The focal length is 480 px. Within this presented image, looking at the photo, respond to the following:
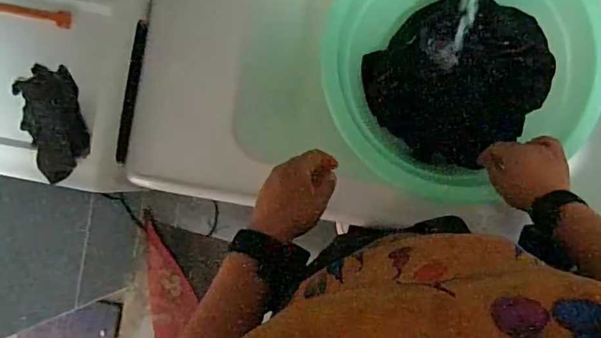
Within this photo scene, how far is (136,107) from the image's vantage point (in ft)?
2.109

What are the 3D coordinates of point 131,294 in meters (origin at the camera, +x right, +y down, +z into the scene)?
(-0.495, 0.374, 1.471)

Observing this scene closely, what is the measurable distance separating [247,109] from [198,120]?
7.2cm

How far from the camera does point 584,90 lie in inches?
21.52

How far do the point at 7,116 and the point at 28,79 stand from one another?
226mm

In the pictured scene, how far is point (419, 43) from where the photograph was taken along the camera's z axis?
25.01 inches

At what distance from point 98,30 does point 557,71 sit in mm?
585

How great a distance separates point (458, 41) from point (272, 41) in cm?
27.0

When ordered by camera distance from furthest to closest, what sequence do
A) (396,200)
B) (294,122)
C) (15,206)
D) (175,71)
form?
(15,206)
(294,122)
(175,71)
(396,200)

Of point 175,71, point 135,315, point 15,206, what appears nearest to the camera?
point 175,71

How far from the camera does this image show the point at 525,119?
2.079 ft

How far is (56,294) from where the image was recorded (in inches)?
46.09

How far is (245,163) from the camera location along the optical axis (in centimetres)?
72.7

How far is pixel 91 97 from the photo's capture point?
0.621m

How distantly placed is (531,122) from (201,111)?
457 millimetres

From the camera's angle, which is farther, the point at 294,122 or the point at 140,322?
the point at 140,322

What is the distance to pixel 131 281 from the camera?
1.465 m

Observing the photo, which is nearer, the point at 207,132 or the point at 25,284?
the point at 207,132

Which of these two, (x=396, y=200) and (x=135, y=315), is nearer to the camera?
(x=396, y=200)

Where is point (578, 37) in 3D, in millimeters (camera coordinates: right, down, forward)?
(341, -161, 556)

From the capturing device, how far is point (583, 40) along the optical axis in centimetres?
54.9

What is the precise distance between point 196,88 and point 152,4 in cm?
11.6

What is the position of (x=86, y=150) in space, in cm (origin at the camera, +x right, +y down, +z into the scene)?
(-25.7, -2.2, 61.3)
